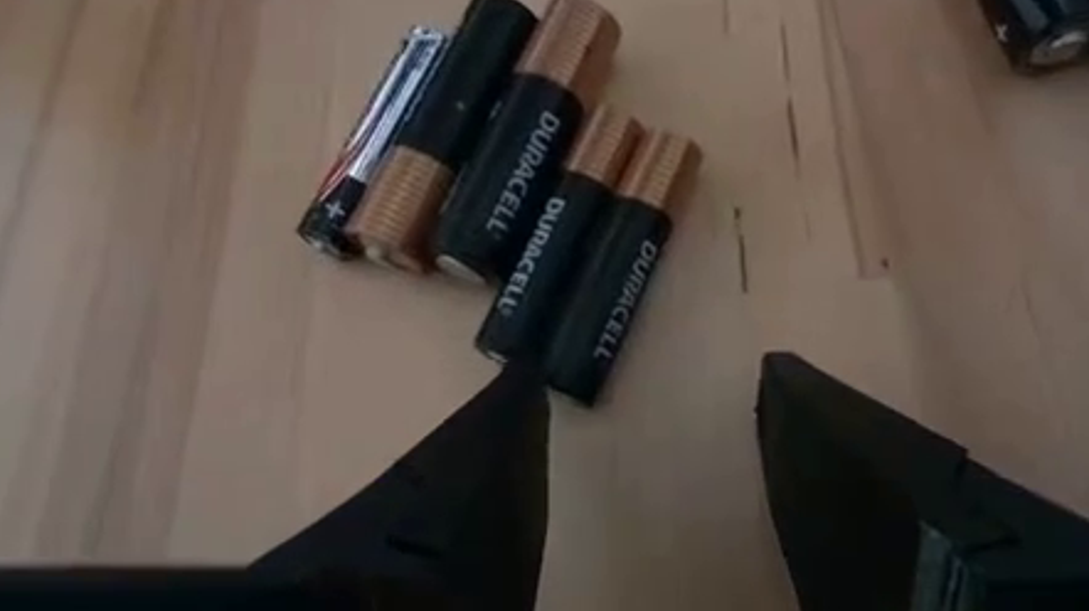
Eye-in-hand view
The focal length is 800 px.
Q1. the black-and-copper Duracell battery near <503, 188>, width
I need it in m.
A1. 0.012

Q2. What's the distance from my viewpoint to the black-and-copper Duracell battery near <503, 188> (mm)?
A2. 121

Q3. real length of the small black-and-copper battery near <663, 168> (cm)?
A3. 4.2

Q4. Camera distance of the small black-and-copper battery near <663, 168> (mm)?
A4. 120

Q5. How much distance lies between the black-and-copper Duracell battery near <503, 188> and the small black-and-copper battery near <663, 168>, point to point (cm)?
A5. 2.4

